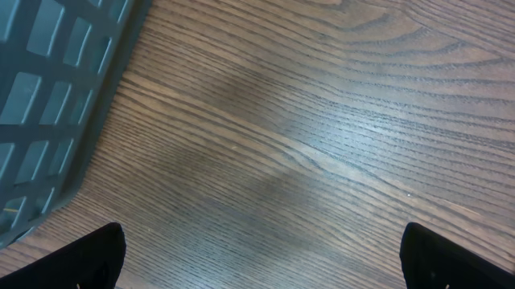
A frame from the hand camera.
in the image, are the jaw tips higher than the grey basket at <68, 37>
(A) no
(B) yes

(A) no

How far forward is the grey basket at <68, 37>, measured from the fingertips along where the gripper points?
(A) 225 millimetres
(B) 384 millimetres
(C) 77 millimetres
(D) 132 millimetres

(C) 77 millimetres

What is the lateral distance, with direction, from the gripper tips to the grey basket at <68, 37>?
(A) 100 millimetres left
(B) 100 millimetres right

(A) 100 millimetres left

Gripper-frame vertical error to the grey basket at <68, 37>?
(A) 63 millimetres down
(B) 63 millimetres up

(B) 63 millimetres up

